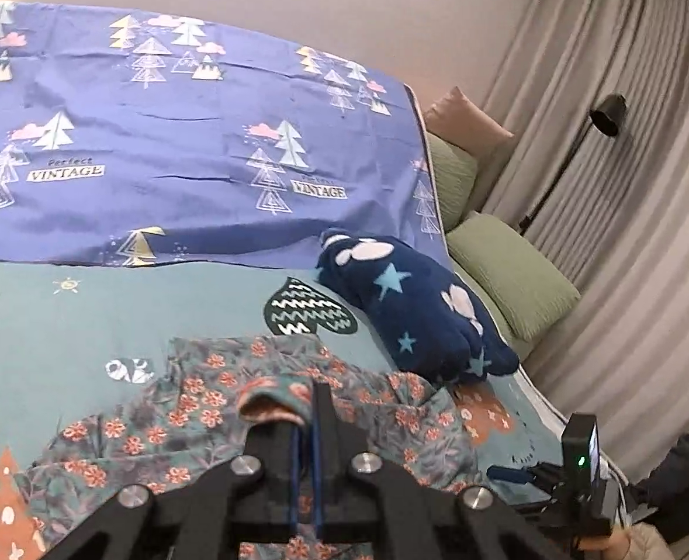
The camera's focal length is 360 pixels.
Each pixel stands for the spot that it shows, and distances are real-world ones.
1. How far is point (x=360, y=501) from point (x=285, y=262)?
~66.6 centimeters
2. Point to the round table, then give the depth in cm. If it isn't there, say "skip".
skip
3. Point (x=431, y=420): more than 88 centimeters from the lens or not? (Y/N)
N
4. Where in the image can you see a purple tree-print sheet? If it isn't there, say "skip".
(x=180, y=141)
